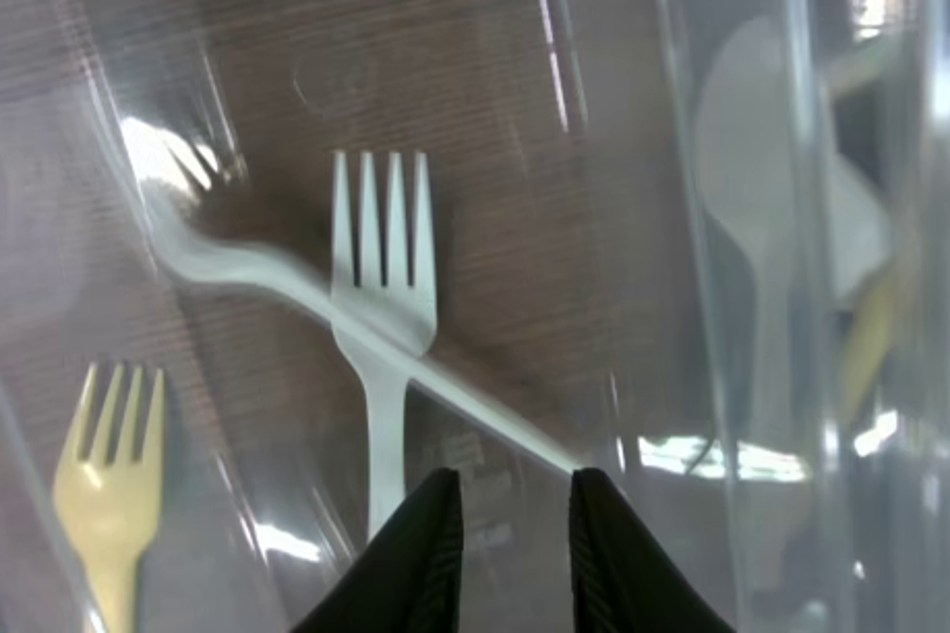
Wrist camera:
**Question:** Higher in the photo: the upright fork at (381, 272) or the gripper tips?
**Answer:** the upright fork at (381, 272)

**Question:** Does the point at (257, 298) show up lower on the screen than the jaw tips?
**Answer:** no

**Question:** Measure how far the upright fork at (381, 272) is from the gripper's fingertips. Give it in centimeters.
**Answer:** approximately 9.8 cm

